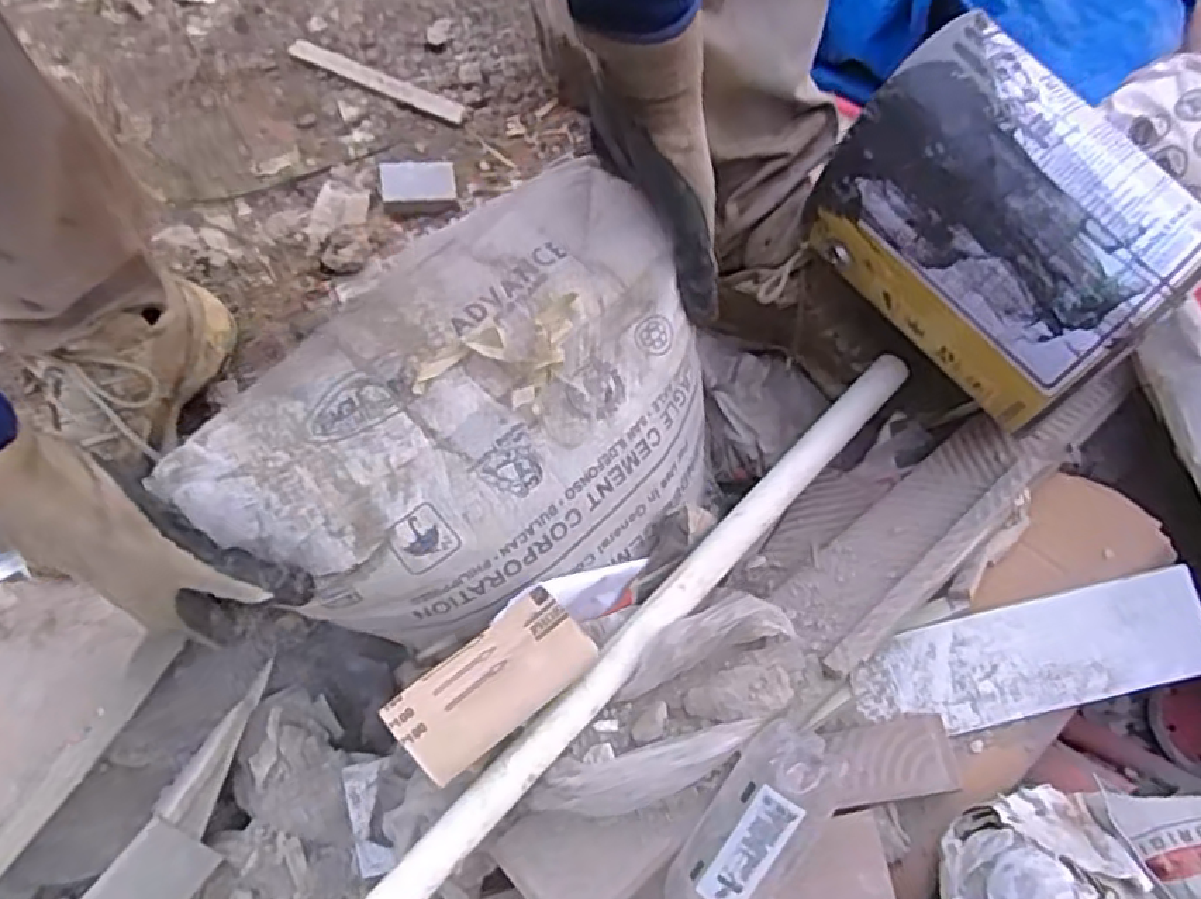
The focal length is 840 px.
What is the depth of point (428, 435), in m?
0.49
